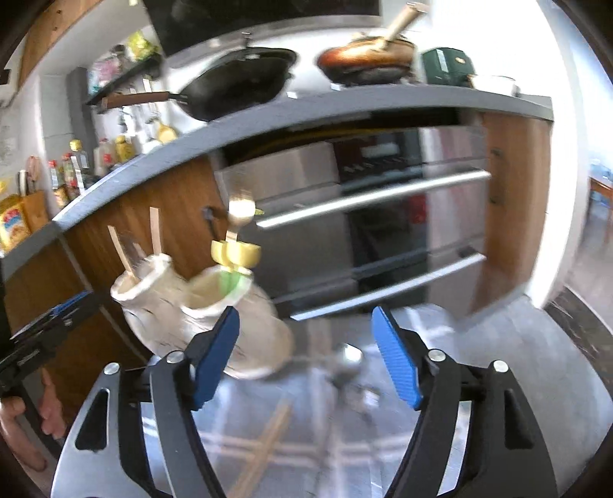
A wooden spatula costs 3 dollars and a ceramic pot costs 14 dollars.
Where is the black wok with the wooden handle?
It is on the grey countertop, above the wooden cabinet.
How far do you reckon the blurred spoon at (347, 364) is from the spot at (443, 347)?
around 0.114 metres
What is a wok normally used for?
It is used for cooking food, such as stir-frying.
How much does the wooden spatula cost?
3 dollars
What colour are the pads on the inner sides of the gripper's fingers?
Blue
